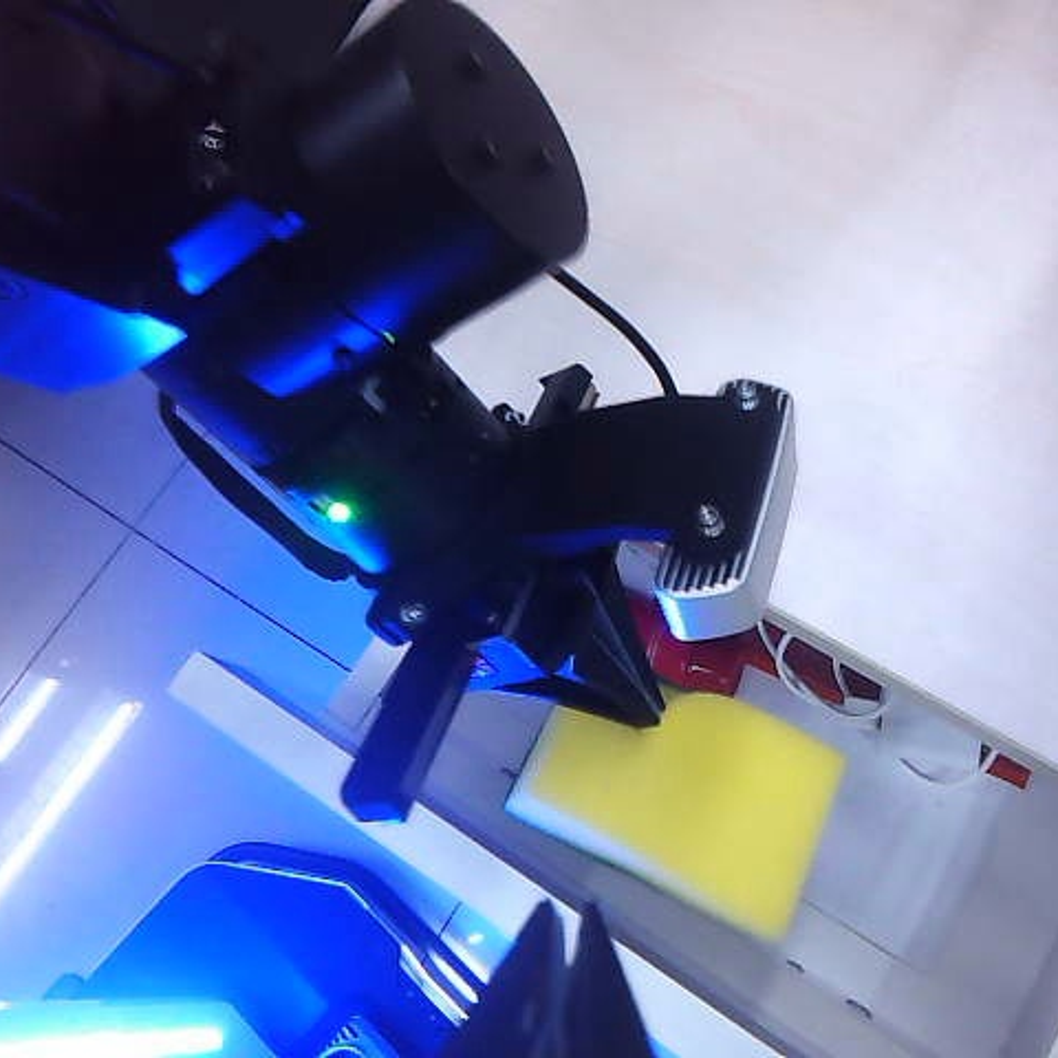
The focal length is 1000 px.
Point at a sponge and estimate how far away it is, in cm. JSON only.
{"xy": [688, 805], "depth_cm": 34.1}
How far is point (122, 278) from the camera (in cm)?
20.1
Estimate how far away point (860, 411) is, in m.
0.39
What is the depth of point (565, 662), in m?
0.29
